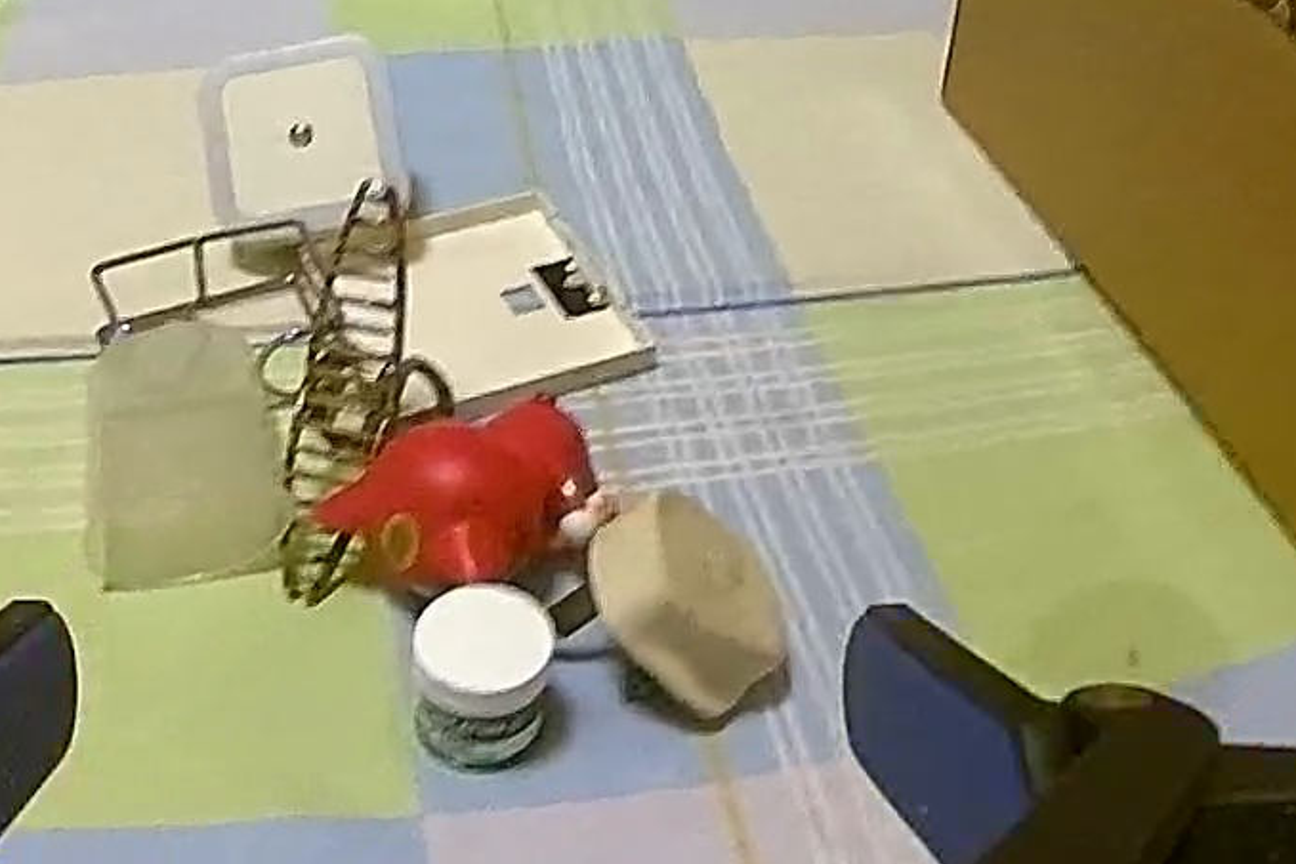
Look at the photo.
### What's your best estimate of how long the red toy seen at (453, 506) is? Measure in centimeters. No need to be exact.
7 cm

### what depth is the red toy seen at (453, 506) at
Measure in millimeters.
336 mm

